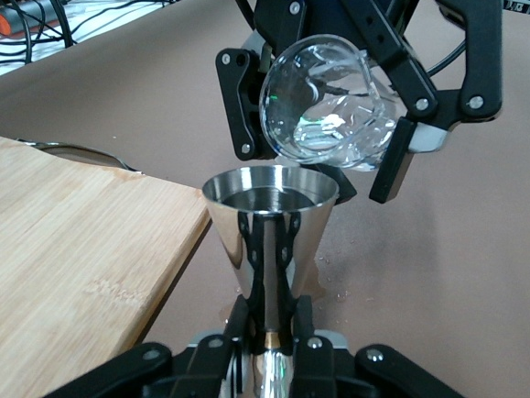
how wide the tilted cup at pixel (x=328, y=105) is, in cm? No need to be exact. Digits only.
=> 7
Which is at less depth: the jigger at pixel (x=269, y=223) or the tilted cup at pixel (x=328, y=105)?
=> jigger
